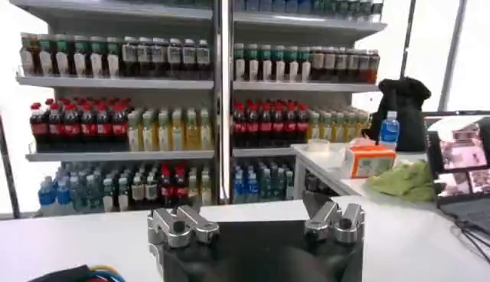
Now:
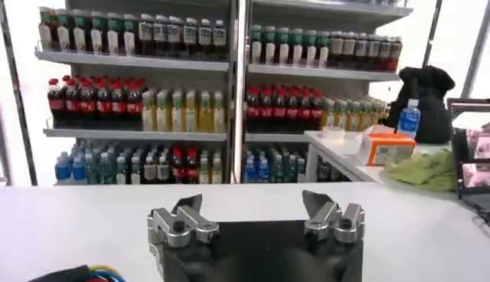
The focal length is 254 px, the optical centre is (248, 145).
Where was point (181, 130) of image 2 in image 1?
[168, 149]
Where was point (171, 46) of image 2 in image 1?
[156, 66]
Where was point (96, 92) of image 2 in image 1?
[81, 114]
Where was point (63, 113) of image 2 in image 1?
[47, 137]
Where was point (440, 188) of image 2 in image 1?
[420, 199]
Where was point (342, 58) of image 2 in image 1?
[324, 72]
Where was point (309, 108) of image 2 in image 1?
[295, 121]
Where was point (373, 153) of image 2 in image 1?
[356, 166]
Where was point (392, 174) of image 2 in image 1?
[374, 186]
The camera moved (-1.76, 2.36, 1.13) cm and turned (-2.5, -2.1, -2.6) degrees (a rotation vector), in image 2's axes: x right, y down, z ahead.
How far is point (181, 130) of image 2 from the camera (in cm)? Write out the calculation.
In image 1: (168, 149)
Lens distortion: small
Corrected for the turn = (168, 149) rotated by (2.5, 2.1, 2.6) degrees = (178, 135)
Shift in y = 135 - 130 = 5 px, too small to triangulate
Depth ~ 133.2 cm
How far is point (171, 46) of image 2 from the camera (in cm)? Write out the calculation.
In image 1: (156, 66)
Lens distortion: small
Corrected for the turn = (156, 66) rotated by (2.5, 2.1, 2.6) degrees = (169, 51)
Shift in y = 51 - 46 = 5 px, too small to triangulate
Depth ~ 126.7 cm
